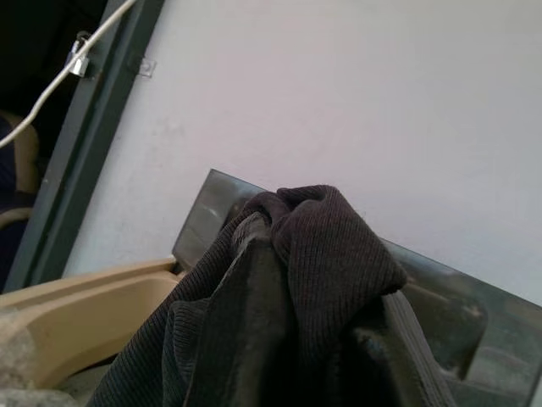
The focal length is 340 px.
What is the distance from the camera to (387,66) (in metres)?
0.512

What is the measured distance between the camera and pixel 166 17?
2.292 ft

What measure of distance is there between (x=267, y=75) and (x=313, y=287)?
23.54 inches

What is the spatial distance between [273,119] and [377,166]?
0.659 ft

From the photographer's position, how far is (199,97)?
66.6 cm

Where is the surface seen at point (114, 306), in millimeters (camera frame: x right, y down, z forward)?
(-176, 119, 380)

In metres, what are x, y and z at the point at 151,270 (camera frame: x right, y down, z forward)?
(-0.154, 0.091, 0.435)

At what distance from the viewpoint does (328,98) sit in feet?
1.815

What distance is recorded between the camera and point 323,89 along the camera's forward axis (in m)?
0.557

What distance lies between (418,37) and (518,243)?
1.027 feet

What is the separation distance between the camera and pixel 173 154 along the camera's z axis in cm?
68.2

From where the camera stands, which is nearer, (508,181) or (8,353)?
(8,353)

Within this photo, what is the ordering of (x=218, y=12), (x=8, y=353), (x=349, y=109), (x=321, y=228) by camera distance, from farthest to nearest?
(x=218, y=12) > (x=349, y=109) > (x=8, y=353) > (x=321, y=228)

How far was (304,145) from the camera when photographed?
571 mm

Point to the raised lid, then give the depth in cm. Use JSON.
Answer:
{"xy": [457, 315], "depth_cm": 31.2}

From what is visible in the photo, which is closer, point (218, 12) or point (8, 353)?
point (8, 353)

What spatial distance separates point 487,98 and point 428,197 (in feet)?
0.480

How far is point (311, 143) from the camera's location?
56.4 cm
